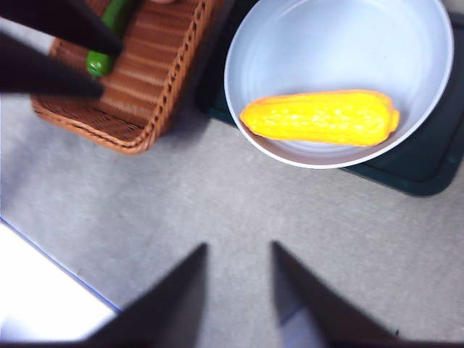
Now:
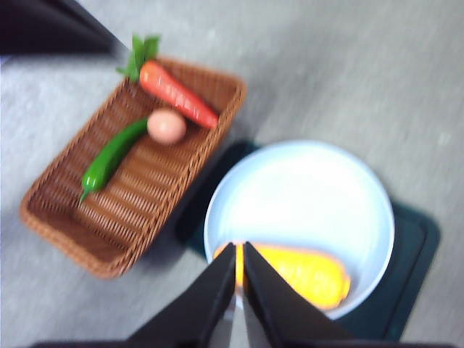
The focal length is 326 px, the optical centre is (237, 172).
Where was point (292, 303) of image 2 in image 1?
on the gripper
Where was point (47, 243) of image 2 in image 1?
[72, 136]
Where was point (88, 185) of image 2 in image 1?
[93, 67]
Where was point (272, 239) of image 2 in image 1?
[304, 88]
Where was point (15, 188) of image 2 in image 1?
hidden
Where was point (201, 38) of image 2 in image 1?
out of view
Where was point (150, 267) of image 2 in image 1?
[178, 142]
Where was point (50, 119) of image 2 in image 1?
hidden
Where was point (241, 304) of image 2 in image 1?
[276, 161]
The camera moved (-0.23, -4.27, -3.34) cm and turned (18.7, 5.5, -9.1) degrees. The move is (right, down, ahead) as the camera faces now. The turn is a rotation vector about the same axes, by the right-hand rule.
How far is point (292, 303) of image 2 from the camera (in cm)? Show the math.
Same point in image 1: it moves with the camera, so can't triangulate
Depth ≈ 7.8 cm
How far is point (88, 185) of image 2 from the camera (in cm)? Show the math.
Same point in image 1: (93, 67)
Lens distortion: small
Without the rotation = (93, 67) rotated by (-18.7, -5.5, 9.1) degrees = (74, 151)
Disparity in y = 151 - 185 = -34 px
Pixels from centre = 151 - 172 = -21 px
Depth = (focal length * move down - pixels from centre * move ahead) / disparity = (326 * (-4.27) - (-21) * (-3.34)) / (-34) = (-1392.02 - 70.14) / (-34) = -1462.16 / (-34) = 43.0 cm
